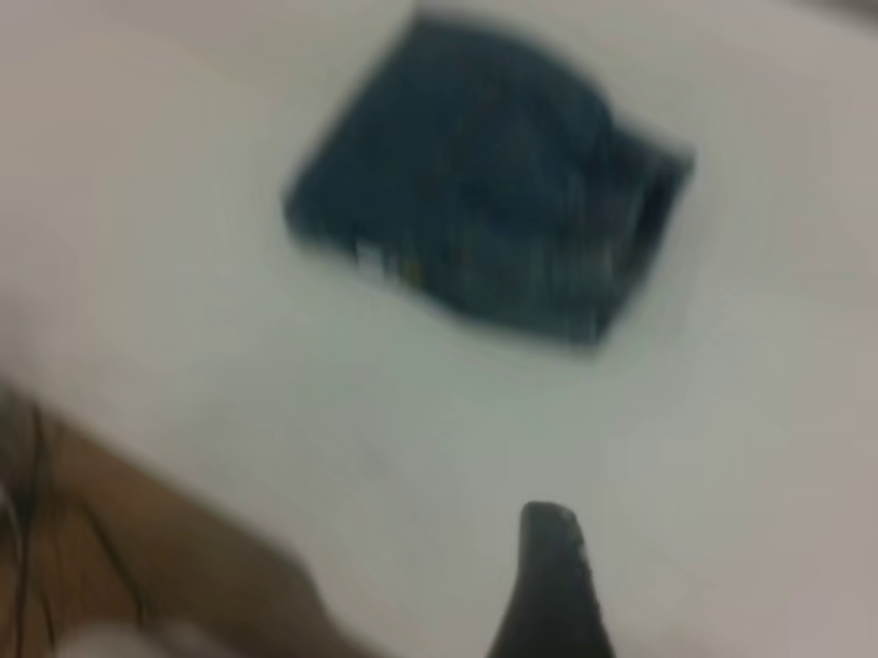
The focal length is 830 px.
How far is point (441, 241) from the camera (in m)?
0.547
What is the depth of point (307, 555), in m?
0.535
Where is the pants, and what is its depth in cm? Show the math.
Position in the image: (479, 180)
Endpoints: (347, 108), (652, 254)
Size in pixels = √((652 − 347)² + (254 − 108)²) = 338 px
Real size ≈ 23.0 cm
Distance = focal length × real size ÷ size in pixels = 830 × 23.0 ÷ 338 = 56.5 cm
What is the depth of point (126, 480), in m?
0.555
